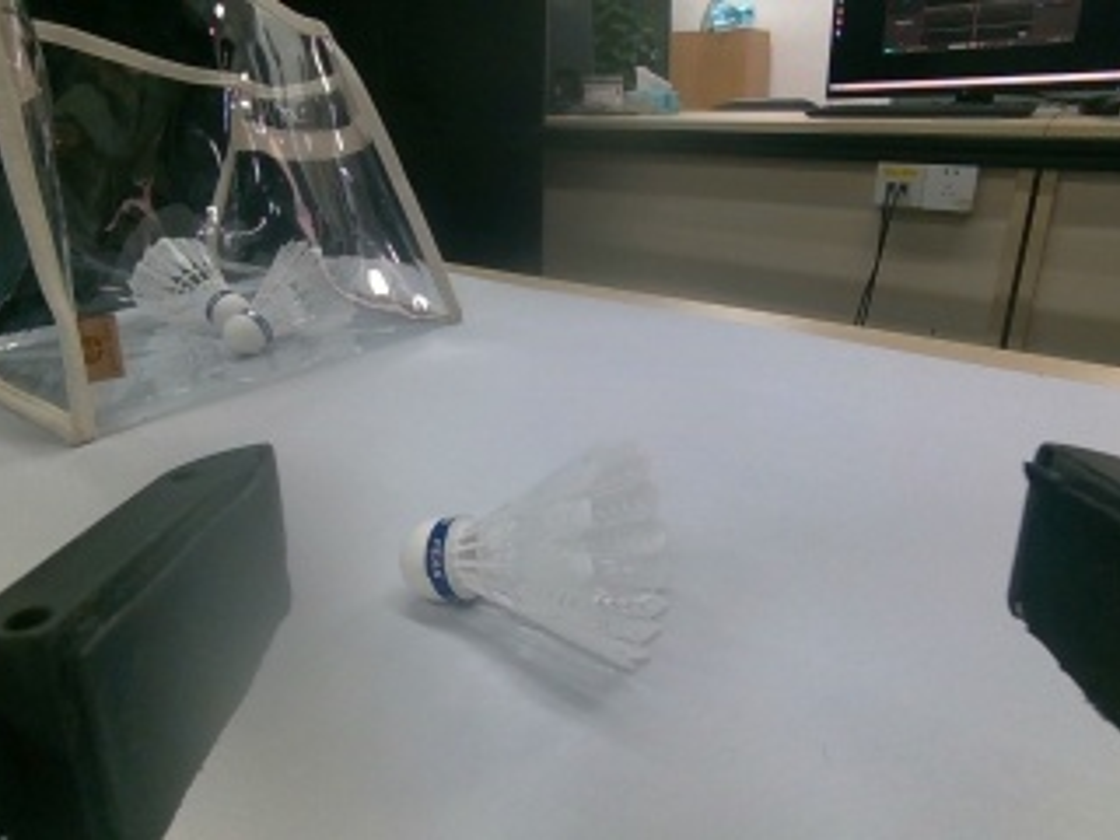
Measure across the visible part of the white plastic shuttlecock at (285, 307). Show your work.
True size ≈ 3.1 cm
Edges: (260, 288), (304, 321)
Size in the image = √((304 − 260)² + (321 − 288)²) = 55 px
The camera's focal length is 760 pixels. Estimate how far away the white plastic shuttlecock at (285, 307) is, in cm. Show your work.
Distance from the camera = focal length × true size ÷ size in the image = 760 × 3.1 ÷ 55 = 42.8 cm
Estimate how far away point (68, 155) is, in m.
0.355
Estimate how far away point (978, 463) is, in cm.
31.8
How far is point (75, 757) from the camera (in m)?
0.053
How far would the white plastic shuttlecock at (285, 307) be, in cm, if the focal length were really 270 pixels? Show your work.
Distance from the camera = focal length × true size ÷ size in the image = 270 × 3.1 ÷ 55 = 15.2 cm
